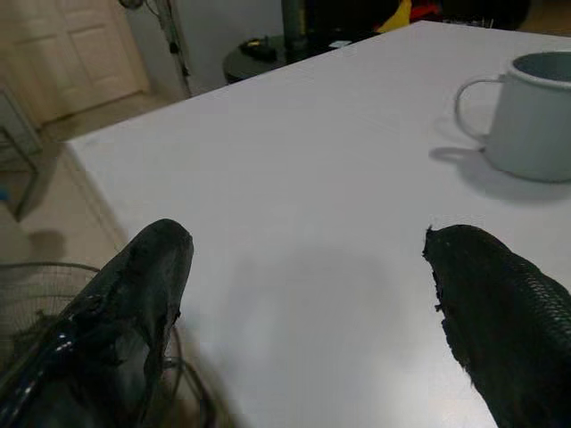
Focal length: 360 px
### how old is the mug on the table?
Can't tell from the photo.

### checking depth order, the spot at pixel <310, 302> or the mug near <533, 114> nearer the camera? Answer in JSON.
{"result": "spot at pixel <310, 302>"}

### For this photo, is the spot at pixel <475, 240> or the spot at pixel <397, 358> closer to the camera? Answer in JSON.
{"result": "spot at pixel <475, 240>"}

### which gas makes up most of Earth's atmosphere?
Nitrogen

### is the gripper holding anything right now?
No, there's nothing between the two black fingers.

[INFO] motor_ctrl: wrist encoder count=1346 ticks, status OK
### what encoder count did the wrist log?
The wrist encoder count was 1346 ticks.

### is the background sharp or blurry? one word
Blurry

